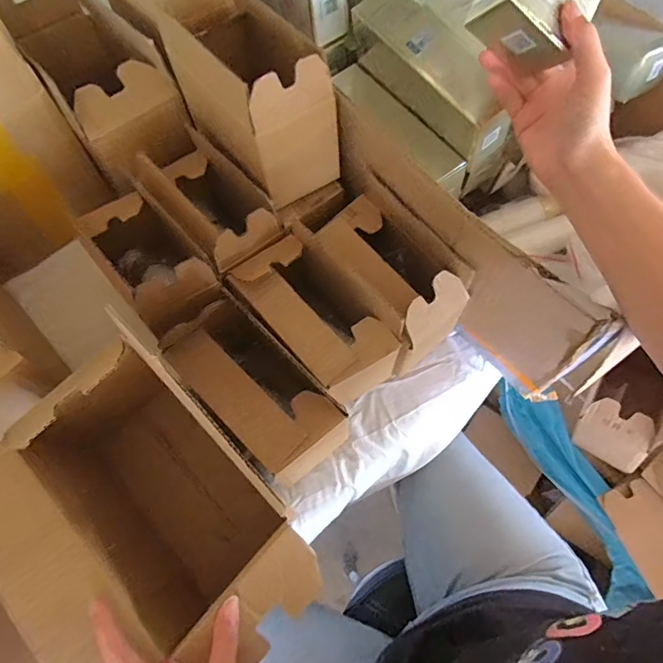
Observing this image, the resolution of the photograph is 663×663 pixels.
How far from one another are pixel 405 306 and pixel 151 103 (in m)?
0.408

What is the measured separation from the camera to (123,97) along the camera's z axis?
1.862 feet

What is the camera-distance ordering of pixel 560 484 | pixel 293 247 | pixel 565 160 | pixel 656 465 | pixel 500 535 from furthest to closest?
pixel 560 484 > pixel 656 465 > pixel 500 535 > pixel 293 247 > pixel 565 160

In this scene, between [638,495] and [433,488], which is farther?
[638,495]

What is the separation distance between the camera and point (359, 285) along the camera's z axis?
0.471 m

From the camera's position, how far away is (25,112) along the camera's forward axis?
1.702ft

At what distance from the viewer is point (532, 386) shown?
1.767 feet

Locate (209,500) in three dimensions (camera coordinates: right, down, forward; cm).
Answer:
(-14.2, 19.7, 53.6)

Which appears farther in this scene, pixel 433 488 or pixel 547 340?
pixel 433 488

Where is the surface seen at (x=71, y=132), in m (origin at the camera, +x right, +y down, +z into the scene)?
(-0.322, -0.247, 0.571)

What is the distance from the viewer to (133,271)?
0.636 metres

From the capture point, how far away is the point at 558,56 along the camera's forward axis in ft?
1.150

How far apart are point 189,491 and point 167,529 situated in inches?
1.74

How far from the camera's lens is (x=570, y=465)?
0.774m

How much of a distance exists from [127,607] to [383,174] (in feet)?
1.494

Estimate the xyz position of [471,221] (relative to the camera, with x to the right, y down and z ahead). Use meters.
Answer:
(0.128, -0.101, 0.422)

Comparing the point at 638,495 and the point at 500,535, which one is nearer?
the point at 500,535

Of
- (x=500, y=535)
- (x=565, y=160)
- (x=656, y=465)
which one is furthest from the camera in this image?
(x=656, y=465)

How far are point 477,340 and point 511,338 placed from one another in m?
0.073

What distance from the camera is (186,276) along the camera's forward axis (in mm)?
490

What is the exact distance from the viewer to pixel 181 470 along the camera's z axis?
53.9 centimetres

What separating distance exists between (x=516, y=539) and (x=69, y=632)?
0.483 m

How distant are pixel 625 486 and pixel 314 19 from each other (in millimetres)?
772
